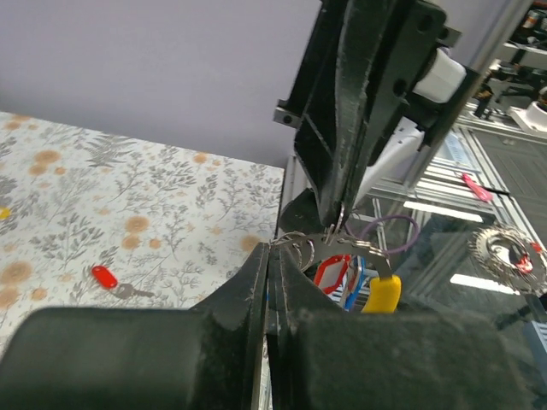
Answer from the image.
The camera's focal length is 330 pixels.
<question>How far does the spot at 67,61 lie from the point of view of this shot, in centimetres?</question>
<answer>69.8</answer>
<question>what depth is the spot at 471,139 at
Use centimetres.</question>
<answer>105.8</answer>
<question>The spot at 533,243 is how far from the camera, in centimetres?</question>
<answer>71.4</answer>
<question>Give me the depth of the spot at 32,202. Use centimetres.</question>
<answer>57.5</answer>
